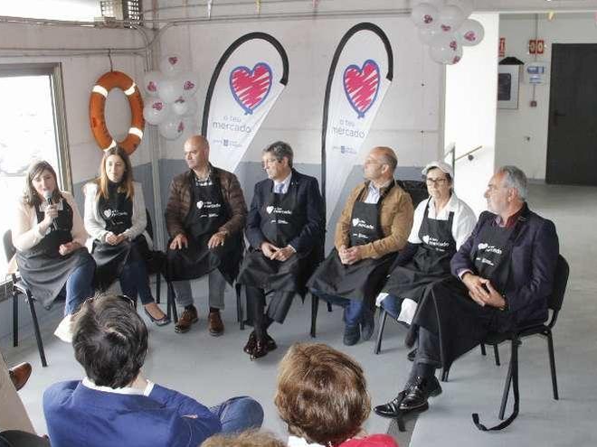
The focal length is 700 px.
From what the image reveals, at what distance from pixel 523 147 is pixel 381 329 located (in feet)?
20.7

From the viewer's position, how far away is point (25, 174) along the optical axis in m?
4.35

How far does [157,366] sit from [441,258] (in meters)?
1.74

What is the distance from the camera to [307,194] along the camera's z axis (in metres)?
4.47

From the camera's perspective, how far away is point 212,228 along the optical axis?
464cm

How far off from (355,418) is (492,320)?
1809 millimetres

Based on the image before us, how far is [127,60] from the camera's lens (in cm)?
548

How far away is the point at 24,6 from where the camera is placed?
471cm

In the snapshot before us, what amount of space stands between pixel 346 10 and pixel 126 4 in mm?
1701

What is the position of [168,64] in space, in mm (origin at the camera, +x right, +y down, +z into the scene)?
(-975, -1198, 5266)

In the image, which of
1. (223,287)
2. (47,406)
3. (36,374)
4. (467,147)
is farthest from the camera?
(467,147)

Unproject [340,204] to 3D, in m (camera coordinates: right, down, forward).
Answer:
(0.32, -0.14, 5.26)

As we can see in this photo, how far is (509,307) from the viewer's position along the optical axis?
324cm

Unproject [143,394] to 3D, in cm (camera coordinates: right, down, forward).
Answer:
(-42, 47, 192)

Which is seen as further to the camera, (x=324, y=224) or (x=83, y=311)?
(x=324, y=224)

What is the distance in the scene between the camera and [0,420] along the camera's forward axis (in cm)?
287

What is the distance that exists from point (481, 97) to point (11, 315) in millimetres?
4588

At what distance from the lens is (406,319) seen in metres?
3.66

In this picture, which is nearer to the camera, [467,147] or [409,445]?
[409,445]

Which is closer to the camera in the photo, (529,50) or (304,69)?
(304,69)

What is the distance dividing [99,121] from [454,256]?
110 inches

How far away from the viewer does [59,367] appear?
4051 millimetres

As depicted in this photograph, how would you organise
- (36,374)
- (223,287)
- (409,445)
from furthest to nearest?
(223,287), (36,374), (409,445)
